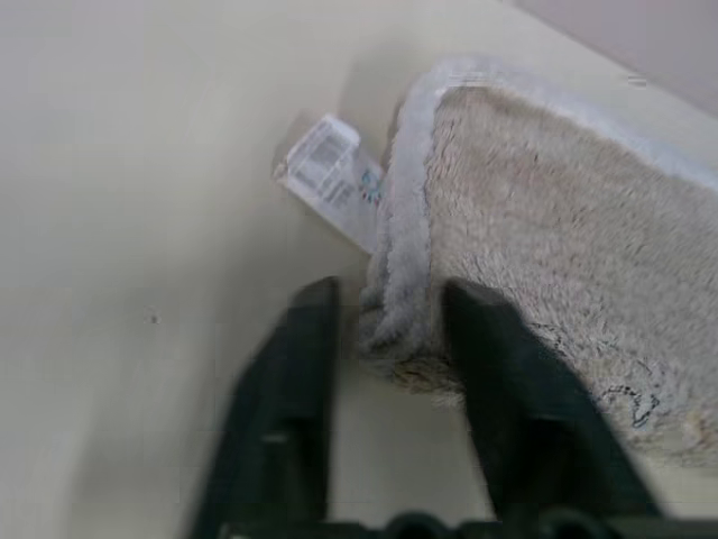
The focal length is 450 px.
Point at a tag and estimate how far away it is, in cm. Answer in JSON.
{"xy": [330, 180], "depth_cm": 11.6}
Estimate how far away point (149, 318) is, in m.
0.090
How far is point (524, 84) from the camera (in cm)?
14.1
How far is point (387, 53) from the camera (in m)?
0.139
